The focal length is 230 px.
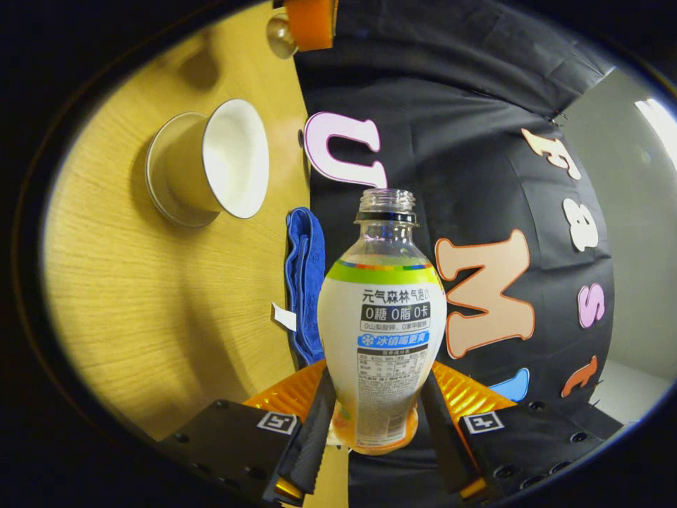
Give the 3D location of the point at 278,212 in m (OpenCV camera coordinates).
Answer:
(-0.120, -0.093, 0.433)

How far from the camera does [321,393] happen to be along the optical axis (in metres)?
0.09

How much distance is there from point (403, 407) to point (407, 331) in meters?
0.06

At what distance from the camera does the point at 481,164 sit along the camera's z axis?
0.67 m

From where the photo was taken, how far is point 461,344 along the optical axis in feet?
1.81

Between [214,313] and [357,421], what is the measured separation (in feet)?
0.52

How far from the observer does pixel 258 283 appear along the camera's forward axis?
0.979 feet

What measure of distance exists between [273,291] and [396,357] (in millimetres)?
291

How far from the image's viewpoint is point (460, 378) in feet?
0.30

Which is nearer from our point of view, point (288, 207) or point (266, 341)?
point (266, 341)

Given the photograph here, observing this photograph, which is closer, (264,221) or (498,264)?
(264,221)

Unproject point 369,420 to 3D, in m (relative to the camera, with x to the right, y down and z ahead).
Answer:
(0.012, 0.107, 0.096)

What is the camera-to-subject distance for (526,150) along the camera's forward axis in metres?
0.65

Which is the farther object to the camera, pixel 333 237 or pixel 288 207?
pixel 333 237

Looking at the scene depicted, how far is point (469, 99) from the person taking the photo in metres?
0.64

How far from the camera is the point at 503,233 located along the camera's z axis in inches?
24.59

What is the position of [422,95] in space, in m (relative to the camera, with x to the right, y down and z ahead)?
(0.283, -0.713, 0.641)

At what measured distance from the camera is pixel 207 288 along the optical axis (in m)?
0.18

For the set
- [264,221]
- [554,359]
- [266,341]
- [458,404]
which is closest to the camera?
[458,404]

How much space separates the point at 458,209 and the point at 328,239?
445mm

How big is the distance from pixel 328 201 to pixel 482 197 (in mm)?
534

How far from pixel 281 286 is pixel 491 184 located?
78.4 centimetres

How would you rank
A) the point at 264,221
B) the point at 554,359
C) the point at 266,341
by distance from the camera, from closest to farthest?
the point at 266,341, the point at 264,221, the point at 554,359
